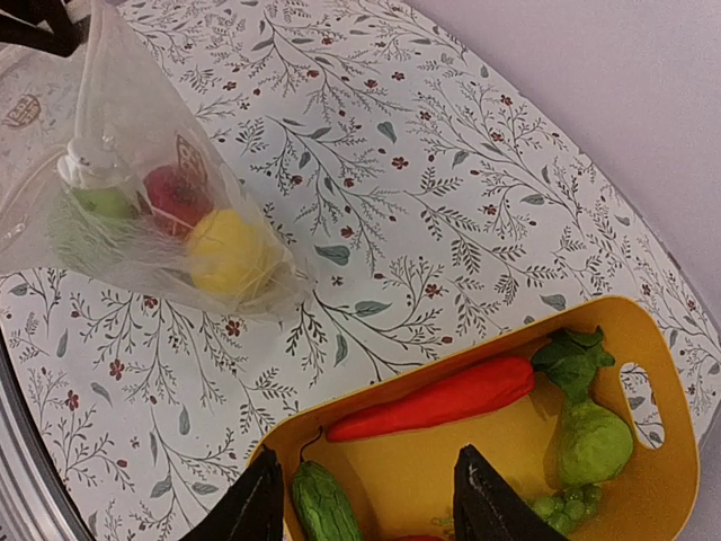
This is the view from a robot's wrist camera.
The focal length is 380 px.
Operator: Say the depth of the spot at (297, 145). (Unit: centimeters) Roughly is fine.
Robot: I'd estimate 39 centimeters.
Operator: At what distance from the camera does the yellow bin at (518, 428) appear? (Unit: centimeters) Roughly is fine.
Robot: Roughly 30 centimeters from the viewpoint.
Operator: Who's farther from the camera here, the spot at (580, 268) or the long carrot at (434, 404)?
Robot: The spot at (580, 268) is further.
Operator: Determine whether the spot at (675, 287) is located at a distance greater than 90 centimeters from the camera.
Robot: No.
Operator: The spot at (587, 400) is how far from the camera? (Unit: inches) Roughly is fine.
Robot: The camera is 11 inches from the spot at (587, 400).
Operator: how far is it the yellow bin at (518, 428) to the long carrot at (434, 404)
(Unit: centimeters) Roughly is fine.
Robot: Somewhere around 10 centimeters.
